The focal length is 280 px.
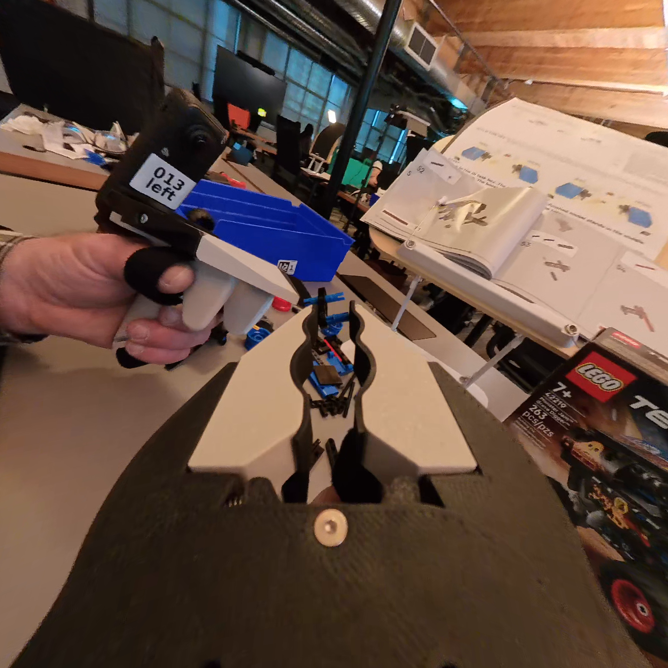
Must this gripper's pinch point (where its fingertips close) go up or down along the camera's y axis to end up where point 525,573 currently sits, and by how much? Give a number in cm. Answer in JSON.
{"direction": "down", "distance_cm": 5.3}

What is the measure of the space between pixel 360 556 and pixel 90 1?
343.1cm

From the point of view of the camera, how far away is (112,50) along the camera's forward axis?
76.2 centimetres

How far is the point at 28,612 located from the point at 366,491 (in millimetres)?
208

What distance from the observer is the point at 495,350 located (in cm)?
137.6

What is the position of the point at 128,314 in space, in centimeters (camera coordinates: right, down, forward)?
(-15.6, -1.5, 21.4)

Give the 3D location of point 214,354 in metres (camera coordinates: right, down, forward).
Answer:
(-0.139, 0.024, 0.326)

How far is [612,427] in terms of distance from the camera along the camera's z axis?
8.45 inches

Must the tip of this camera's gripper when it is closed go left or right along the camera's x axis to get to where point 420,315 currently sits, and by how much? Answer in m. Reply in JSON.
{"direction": "right", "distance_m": 0.203}

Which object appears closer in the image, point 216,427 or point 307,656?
point 307,656

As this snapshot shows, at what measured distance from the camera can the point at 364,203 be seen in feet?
8.053

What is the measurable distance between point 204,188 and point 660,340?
2.262 feet

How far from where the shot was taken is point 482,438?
0.070 meters

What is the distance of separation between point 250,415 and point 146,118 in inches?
46.16

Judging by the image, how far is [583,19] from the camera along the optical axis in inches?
130.37

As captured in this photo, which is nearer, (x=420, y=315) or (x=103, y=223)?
(x=103, y=223)

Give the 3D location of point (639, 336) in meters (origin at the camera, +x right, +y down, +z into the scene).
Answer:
(0.311, 0.003, 0.285)

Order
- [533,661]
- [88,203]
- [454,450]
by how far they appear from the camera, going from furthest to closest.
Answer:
[88,203] > [454,450] > [533,661]

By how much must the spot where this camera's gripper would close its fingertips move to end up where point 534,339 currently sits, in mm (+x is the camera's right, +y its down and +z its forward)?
(221, 20, 157)

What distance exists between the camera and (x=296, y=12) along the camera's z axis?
4628 mm

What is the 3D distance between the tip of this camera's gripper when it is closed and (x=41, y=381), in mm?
261

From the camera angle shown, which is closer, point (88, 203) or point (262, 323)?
point (262, 323)

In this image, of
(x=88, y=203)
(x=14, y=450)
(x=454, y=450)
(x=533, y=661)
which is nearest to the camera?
(x=533, y=661)

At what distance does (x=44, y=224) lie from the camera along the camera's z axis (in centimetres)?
41.0

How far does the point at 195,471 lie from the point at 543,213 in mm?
436

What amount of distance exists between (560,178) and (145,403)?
54.5 cm

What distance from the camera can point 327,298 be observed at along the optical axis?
157 mm
